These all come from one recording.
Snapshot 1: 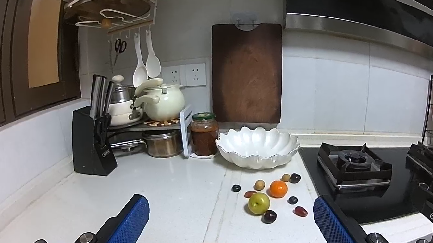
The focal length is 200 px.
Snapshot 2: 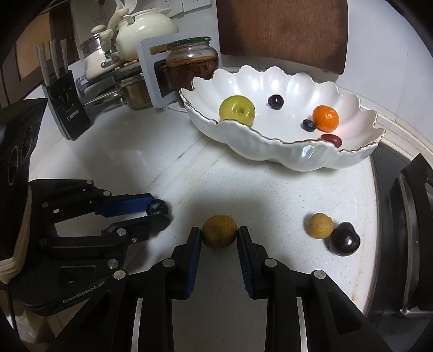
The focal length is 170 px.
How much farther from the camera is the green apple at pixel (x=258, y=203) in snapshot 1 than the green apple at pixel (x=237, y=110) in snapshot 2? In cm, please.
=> 21.0
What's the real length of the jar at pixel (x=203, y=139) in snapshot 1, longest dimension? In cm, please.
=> 15.7
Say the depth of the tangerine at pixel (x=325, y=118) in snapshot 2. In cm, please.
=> 19.4
